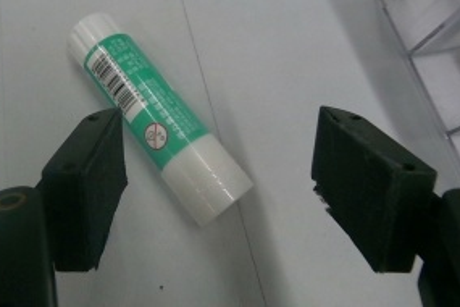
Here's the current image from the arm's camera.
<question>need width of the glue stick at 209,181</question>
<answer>around 0.02 metres</answer>
